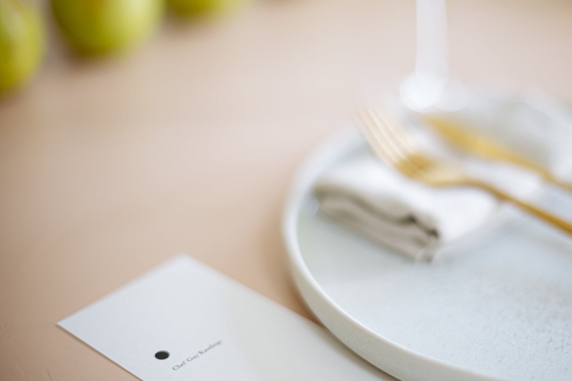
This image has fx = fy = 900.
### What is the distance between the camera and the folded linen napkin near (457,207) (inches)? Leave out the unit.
18.3

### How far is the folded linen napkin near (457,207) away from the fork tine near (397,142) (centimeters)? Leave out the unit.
7.7

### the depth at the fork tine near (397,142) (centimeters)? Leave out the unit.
52.7

